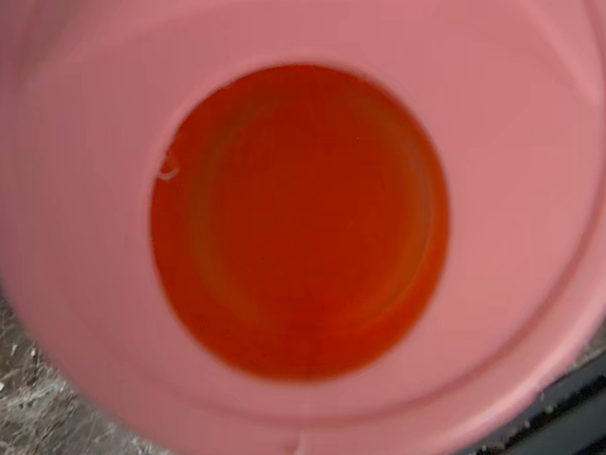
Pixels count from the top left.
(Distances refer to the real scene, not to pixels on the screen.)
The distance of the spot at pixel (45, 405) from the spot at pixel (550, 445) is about 22.1 centimeters.
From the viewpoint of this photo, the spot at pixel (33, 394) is 22.4 centimeters away.
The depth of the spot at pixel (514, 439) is 25.9 centimeters.
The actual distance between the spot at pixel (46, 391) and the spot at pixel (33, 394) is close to 0.6 centimeters.
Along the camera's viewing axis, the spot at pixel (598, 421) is 26.3 centimeters out.
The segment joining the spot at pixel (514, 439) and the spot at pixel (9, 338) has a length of 26.4 centimeters.
